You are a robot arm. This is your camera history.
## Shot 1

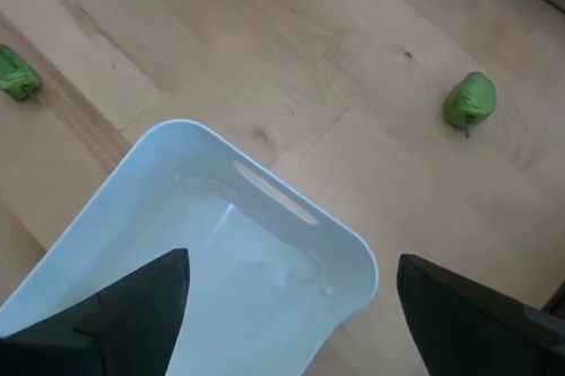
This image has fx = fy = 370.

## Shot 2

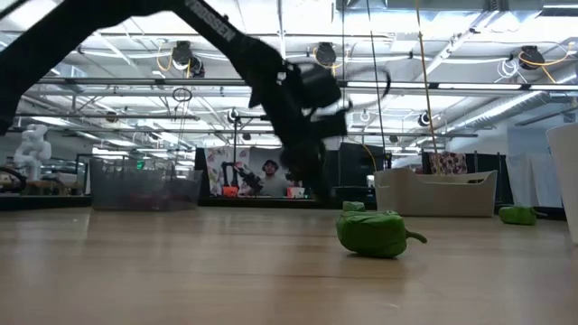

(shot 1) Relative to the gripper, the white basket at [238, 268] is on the left.
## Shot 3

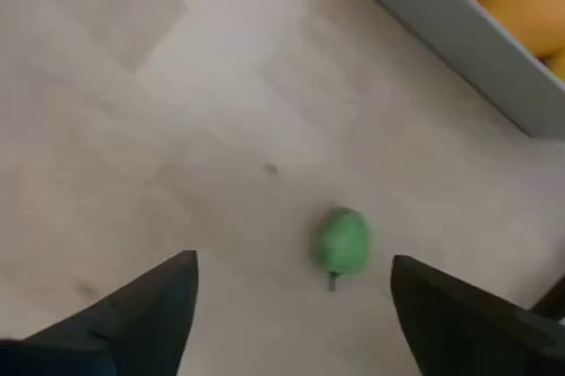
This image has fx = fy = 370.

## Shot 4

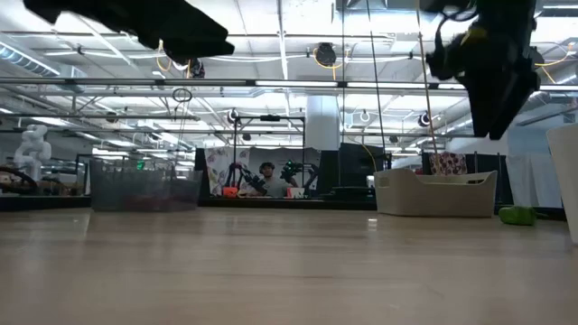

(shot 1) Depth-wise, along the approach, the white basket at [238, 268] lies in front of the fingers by 4.9 inches.
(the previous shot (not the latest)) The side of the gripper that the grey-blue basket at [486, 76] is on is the right.
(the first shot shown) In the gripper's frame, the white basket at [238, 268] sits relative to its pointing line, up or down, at 3.0 inches down.
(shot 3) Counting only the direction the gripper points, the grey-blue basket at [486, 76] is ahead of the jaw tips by 4.5 inches.
